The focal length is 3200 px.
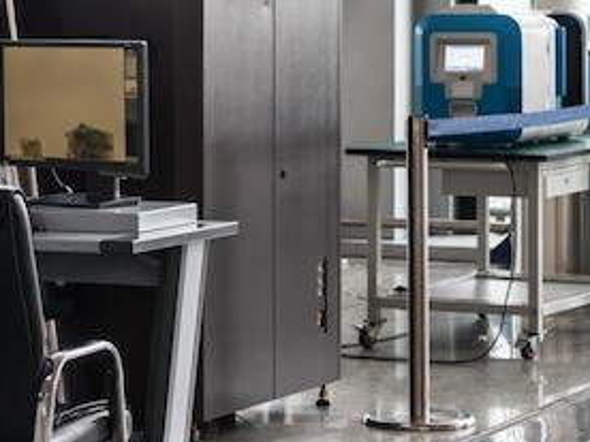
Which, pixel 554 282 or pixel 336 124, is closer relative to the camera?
pixel 336 124

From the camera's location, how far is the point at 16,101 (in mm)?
7440

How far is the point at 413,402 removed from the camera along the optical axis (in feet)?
30.1

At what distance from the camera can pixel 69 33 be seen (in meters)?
8.57

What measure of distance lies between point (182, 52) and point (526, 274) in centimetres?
354

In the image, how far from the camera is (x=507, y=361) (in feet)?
35.4

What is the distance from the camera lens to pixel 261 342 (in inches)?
353

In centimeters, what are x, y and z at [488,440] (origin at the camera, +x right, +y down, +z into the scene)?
(53, 60, 883)

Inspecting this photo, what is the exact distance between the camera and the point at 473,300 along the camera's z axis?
11.2 meters

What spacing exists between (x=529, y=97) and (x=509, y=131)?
1.03ft

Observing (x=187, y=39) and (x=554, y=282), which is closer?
(x=187, y=39)

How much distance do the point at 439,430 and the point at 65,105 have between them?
212cm

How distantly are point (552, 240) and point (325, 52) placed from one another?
3399 mm

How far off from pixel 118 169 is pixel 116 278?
0.25 m

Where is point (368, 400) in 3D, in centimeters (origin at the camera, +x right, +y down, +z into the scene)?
(22, 55, 980)

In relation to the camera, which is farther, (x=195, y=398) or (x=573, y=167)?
(x=573, y=167)

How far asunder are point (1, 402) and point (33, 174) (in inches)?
96.5

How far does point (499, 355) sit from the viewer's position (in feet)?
36.1

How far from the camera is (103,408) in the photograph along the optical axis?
20.6ft

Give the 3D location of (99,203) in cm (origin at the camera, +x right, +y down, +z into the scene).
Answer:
(-45, -4, 729)

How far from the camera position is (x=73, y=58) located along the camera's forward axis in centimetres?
730
